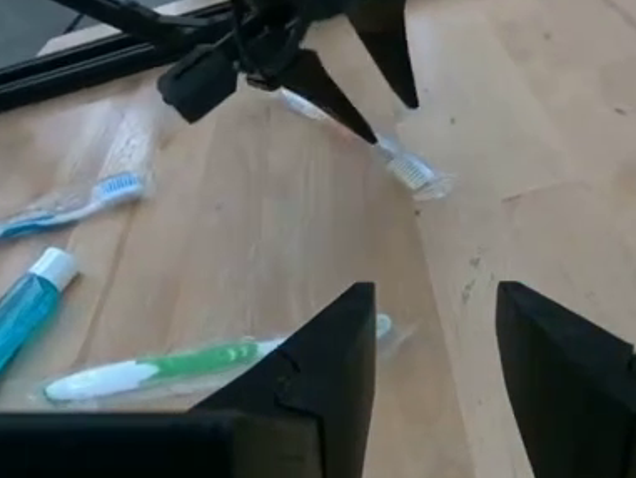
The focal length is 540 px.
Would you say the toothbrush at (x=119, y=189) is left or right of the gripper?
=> Pretty sure it's left.
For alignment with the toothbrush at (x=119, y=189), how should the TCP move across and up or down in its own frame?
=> The gripper should go 7.8 inches to the left and 2.5 inches down.
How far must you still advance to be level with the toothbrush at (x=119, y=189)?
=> The toothbrush at (x=119, y=189): 10.3 inches.
